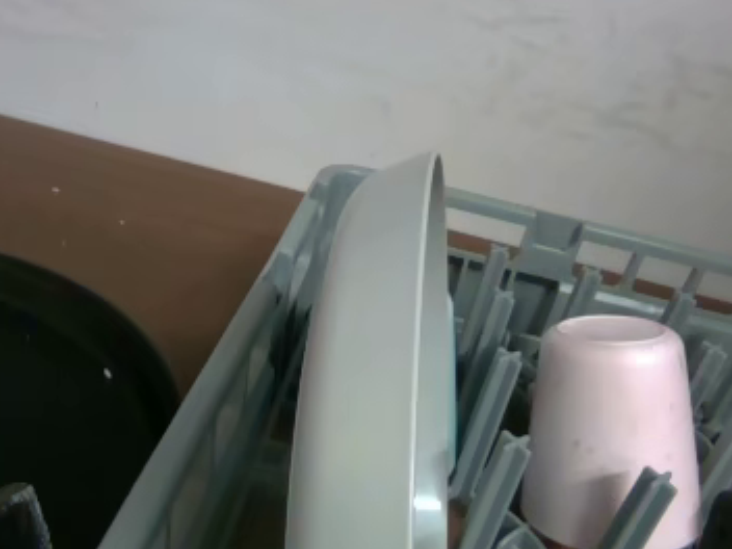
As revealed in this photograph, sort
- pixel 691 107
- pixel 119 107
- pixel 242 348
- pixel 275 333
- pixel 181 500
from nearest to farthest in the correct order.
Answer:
1. pixel 181 500
2. pixel 242 348
3. pixel 275 333
4. pixel 691 107
5. pixel 119 107

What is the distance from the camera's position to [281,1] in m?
0.572

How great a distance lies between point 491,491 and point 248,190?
433mm

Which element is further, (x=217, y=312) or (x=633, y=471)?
(x=217, y=312)

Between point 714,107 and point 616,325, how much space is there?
352 mm

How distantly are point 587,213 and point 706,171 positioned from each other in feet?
0.337

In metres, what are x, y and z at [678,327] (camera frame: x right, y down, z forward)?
(0.202, 0.034, 0.435)

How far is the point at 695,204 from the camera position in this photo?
59.1 centimetres

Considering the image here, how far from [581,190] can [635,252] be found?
189mm

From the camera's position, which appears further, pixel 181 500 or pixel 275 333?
pixel 275 333

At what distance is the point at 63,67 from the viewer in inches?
24.70

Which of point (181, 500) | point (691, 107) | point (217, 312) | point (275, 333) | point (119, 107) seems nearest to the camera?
point (181, 500)

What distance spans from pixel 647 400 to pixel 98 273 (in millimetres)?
351

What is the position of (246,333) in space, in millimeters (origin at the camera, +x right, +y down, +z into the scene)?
(-45, 22, 254)

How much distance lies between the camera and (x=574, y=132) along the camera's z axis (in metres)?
0.581

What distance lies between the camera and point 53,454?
0.309 m

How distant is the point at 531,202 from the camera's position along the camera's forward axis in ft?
2.022

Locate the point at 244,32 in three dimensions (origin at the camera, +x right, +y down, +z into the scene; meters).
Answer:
(-0.106, -0.212, 0.589)

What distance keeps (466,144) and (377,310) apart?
0.508 meters

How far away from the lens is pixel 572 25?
0.545m

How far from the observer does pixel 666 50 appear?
54.1 centimetres

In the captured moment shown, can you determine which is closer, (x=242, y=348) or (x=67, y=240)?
(x=242, y=348)

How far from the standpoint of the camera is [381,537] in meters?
0.099
